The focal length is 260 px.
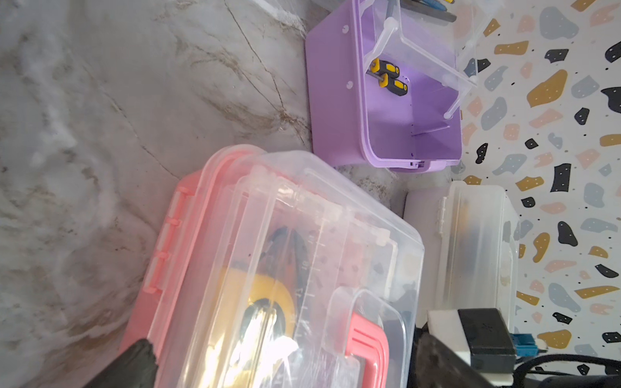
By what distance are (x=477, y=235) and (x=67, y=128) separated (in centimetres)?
44.0

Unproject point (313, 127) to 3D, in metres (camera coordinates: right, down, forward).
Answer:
(0.001, -0.066, 0.284)

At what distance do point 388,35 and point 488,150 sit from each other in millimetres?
489

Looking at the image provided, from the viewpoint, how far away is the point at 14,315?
124mm

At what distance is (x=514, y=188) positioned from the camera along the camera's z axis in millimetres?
597

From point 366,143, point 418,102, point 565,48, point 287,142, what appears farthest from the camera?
point 565,48

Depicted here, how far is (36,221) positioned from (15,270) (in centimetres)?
2.5

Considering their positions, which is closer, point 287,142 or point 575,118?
point 287,142

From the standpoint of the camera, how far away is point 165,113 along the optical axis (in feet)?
0.596

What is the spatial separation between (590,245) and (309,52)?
2.096 ft

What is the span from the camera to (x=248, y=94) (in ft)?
0.765

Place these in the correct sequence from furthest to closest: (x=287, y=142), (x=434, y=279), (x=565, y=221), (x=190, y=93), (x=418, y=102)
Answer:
(x=565, y=221) → (x=418, y=102) → (x=434, y=279) → (x=287, y=142) → (x=190, y=93)

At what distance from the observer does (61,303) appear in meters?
0.138

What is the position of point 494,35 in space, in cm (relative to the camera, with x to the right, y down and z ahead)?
(35.0, -28.6, 54.8)

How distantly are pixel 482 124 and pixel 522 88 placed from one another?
82 millimetres

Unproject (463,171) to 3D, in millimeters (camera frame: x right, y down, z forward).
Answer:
(351, -49, 644)

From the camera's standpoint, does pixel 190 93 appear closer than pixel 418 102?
Yes

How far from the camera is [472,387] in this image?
0.232 feet

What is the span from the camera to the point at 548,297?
613 mm

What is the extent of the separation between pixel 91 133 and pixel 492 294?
0.433 meters

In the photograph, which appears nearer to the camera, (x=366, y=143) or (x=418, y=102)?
(x=366, y=143)

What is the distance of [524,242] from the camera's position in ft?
2.008

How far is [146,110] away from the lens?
173 mm
